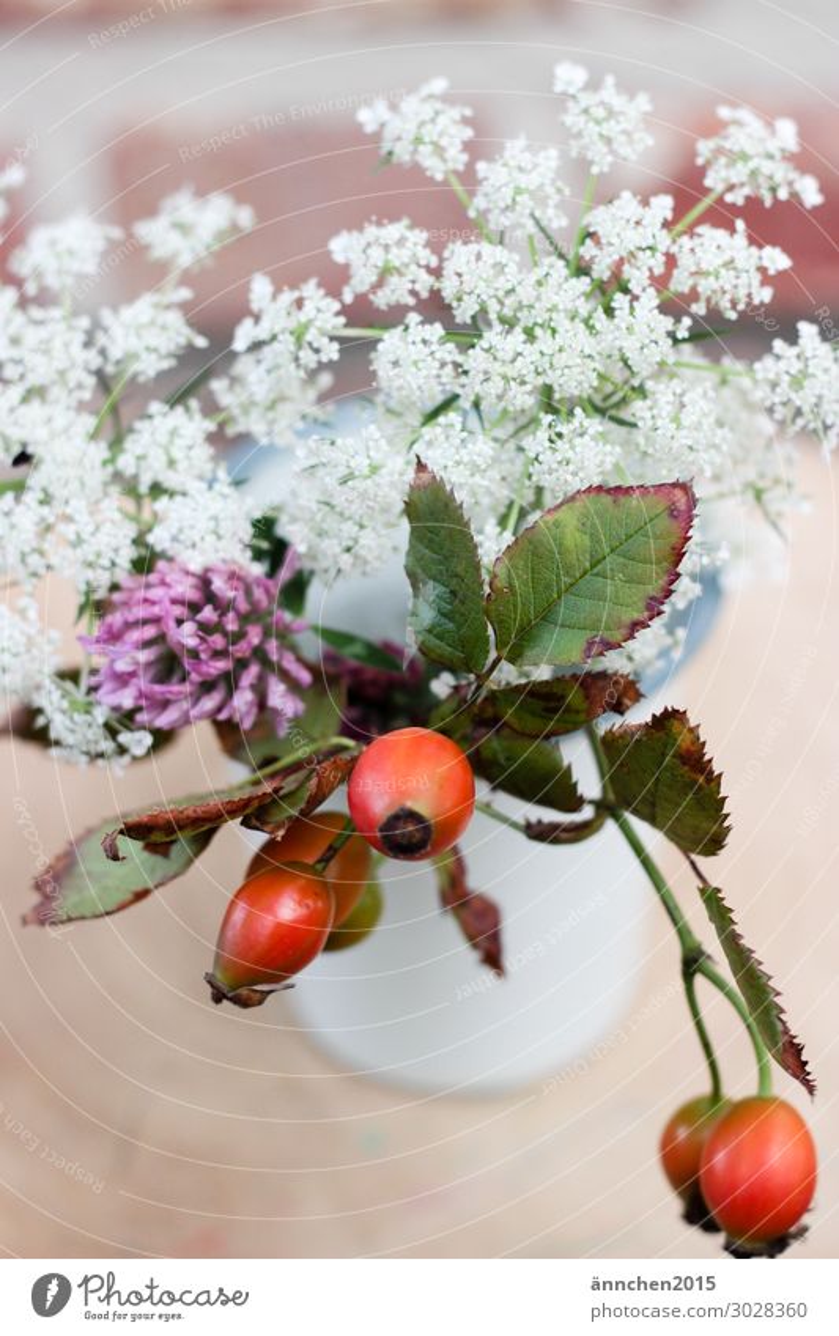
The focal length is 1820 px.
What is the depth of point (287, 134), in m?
0.377
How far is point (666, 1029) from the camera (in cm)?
36.1
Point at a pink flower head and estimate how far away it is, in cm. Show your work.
Pixel: (199, 649)
Opposite edges: (84, 642), (304, 664)
Size in pixels = √((304 - 84)² + (664 - 642)²) = 221 px
True size ≈ 3.1 cm
Depth = focal length × true size / size in pixels = 1820 × 3.1 / 221 = 25.5 cm
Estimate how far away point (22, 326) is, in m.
0.270
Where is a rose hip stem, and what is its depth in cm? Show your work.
Pixel: (687, 938)
Opposite edges: (586, 730), (759, 1092)
Size in pixels = √((759 - 586)² + (1092 - 730)²) = 401 px
True size ≈ 5.4 cm
Depth = focal length × true size / size in pixels = 1820 × 5.4 / 401 = 24.5 cm
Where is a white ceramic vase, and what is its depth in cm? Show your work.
Pixel: (427, 951)
Opposite edges: (394, 564), (502, 1088)
Size in pixels = √((502 - 394)² + (1088 - 564)²) = 535 px
True size ≈ 9.8 cm
Depth = focal length × true size / size in pixels = 1820 × 9.8 / 535 = 33.3 cm
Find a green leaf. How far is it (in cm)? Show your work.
Pixel: (444, 578)
Opposite edges: (424, 465), (460, 671)
Size in pixels = √((460 - 424)² + (671 - 465)²) = 209 px
True size ≈ 2.6 cm
Depth = focal length × true size / size in pixels = 1820 × 2.6 / 209 = 22.6 cm
